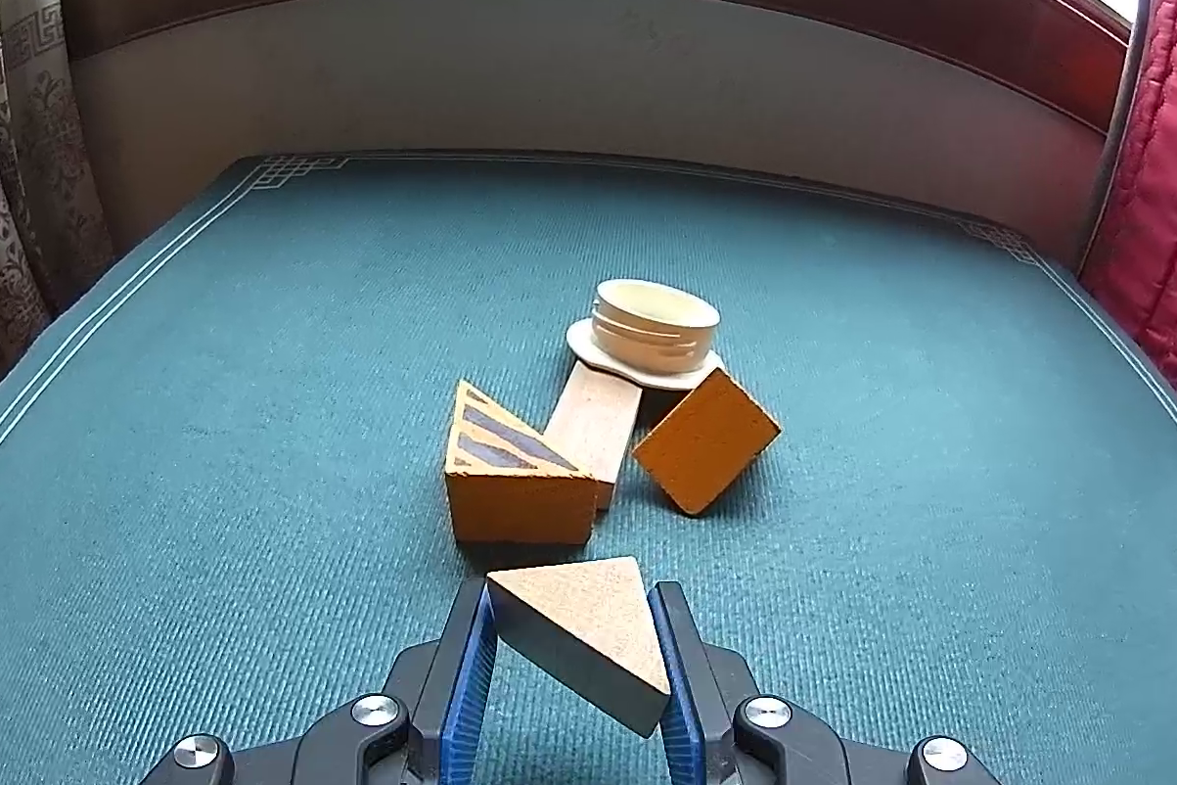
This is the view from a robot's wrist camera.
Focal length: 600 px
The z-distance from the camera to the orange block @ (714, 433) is 19 cm.
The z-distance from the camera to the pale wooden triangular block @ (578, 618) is 10 cm.
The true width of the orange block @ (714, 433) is 4 cm.
